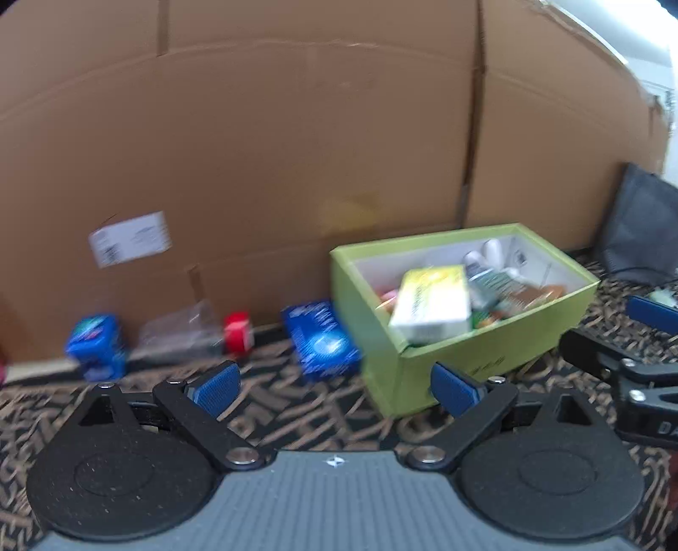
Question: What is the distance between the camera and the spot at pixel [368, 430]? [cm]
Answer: It's about 23.9cm away.

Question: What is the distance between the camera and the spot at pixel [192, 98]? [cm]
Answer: It's about 21.3cm away.

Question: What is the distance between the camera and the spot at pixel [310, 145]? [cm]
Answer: It's about 27.2cm away.

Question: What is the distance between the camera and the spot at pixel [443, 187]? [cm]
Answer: It's about 34.6cm away.

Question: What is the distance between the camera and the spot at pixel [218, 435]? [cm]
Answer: It's about 6.7cm away.

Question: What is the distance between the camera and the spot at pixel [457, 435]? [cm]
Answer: It's about 6.7cm away.

